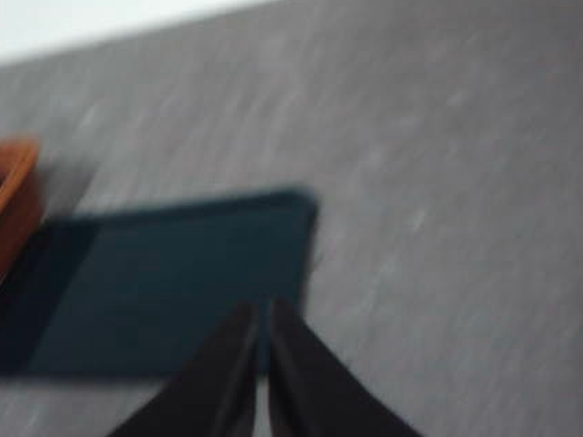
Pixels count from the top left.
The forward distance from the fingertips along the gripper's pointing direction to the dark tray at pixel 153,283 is 29.7 cm.
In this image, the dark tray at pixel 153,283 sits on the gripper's left.
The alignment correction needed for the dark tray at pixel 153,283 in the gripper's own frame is 7.9 cm left and 17.4 cm down.
